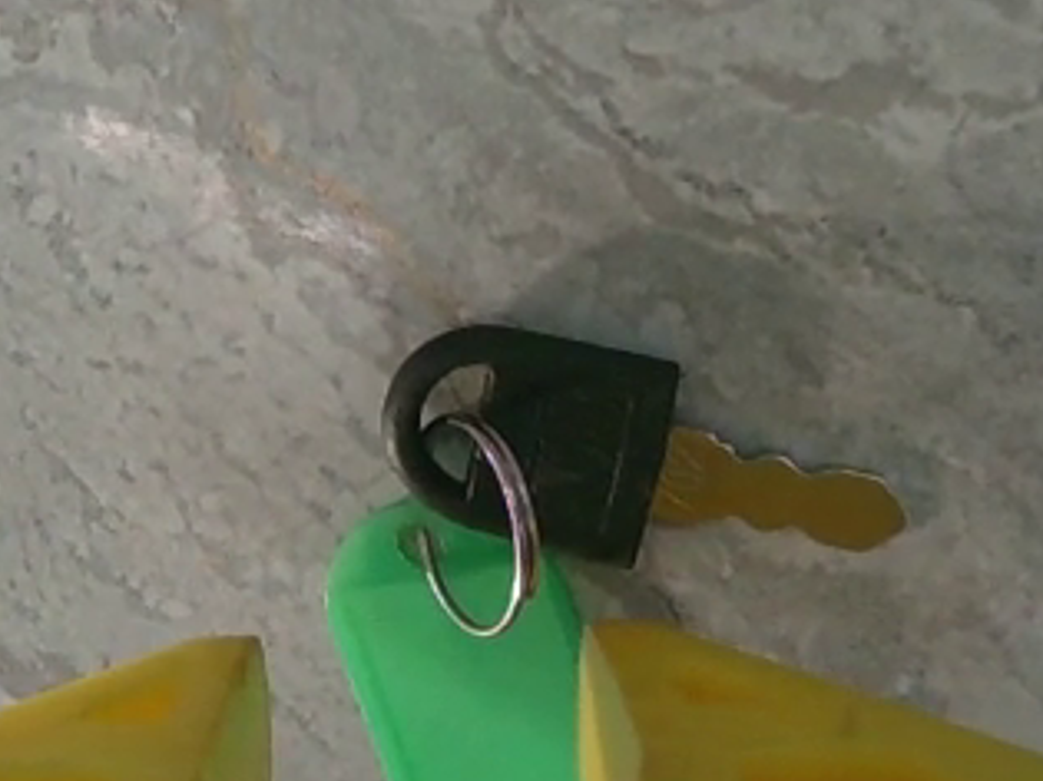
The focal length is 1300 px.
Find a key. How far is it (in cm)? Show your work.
Location: (581, 445)
Opposite edges: (386, 408), (902, 517)
Size in the image = √((902 − 386)² + (517 − 408)²) = 527 px
Actual size ≈ 4.1 cm
Depth = focal length × actual size / size in the image = 1300 × 4.1 / 527 = 10.1 cm
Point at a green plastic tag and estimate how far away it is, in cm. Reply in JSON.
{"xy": [475, 766], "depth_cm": 11.3}
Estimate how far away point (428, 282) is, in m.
0.11
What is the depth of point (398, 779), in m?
0.12
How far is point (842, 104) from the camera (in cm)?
9.3
